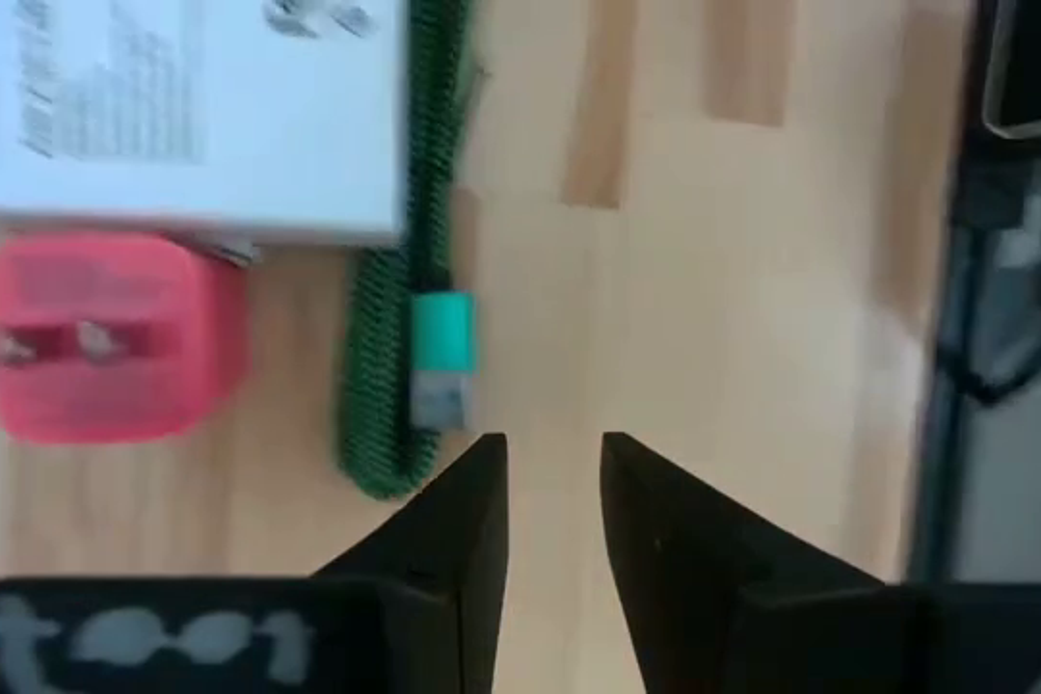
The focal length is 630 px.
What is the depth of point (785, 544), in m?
0.067
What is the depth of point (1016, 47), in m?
0.157
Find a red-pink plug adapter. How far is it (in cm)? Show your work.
Location: (110, 309)
Opposite edges: (110, 232), (115, 440)
Size in the image = √((115 − 110)² + (440 − 232)²) = 208 px
Physical size ≈ 3.5 cm
Depth = focal length × physical size ÷ size in the image = 630 × 3.5 ÷ 208 = 10.6 cm
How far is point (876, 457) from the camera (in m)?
0.175
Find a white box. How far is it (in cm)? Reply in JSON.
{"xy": [197, 114], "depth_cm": 10.4}
